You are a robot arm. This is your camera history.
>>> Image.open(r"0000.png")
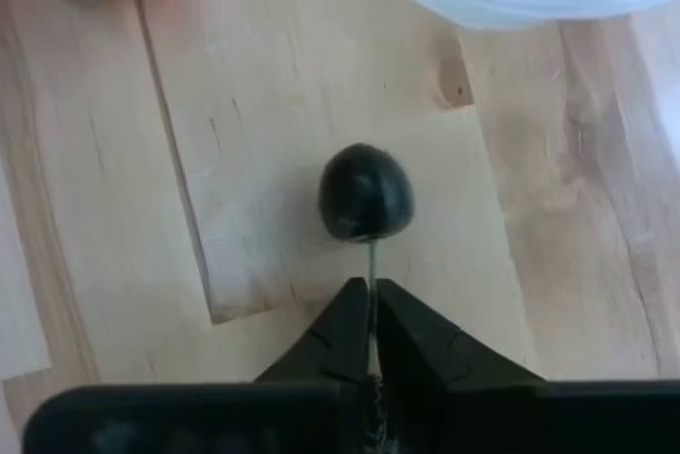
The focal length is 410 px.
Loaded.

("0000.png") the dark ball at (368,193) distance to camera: 0.102 metres
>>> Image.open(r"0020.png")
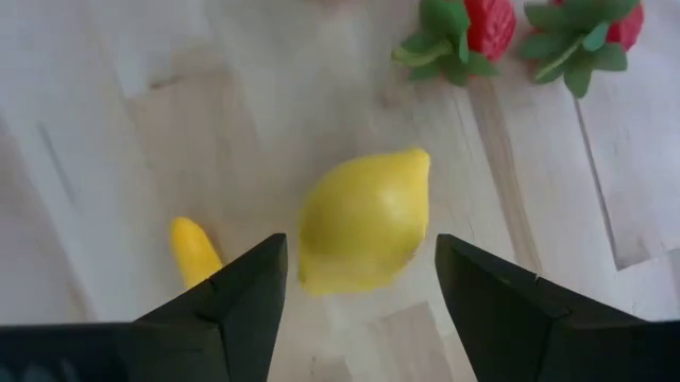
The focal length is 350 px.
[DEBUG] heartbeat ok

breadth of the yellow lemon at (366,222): 0.043 metres
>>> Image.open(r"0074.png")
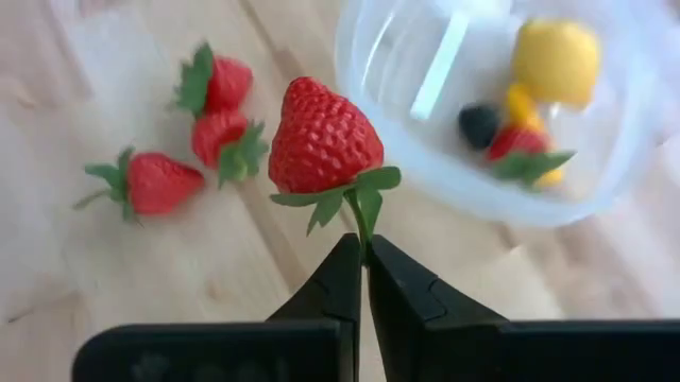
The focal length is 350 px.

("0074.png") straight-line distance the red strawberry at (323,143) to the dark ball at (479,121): 0.122 metres
